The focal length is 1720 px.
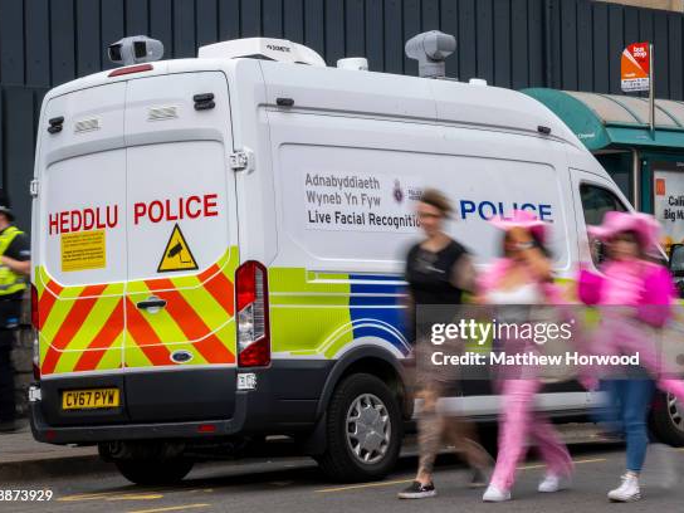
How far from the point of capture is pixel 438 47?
44.9 feet

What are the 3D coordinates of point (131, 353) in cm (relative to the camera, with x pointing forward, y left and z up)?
(1134, 139, -64)

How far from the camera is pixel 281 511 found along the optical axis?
10.0m

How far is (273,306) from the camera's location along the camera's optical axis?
1097cm

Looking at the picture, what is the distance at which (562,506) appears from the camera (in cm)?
986

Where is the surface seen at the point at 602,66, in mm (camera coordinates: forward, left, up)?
(23537, -3566, 2603)

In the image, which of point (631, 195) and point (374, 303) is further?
point (631, 195)

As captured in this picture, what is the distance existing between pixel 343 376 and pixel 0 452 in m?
3.15

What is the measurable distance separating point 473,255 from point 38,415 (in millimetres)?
3285

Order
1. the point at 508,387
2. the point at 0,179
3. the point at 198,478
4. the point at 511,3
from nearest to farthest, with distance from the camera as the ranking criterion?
the point at 508,387 → the point at 198,478 → the point at 0,179 → the point at 511,3

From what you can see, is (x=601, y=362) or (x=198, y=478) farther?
(x=198, y=478)

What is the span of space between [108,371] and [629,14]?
14.2m

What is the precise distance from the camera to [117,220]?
11.6 m

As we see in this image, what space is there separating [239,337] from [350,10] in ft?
33.0

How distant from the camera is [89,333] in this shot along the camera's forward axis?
458 inches

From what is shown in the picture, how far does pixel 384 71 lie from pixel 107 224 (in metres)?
9.20

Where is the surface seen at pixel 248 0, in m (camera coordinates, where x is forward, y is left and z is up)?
(19.36, 1.05, 2.87)

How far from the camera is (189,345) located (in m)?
11.1

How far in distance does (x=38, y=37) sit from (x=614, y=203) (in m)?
6.59

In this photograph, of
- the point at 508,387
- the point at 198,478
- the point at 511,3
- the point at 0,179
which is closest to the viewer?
the point at 508,387

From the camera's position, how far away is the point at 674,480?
1072cm

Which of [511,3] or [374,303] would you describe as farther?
[511,3]

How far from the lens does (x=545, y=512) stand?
31.4 ft
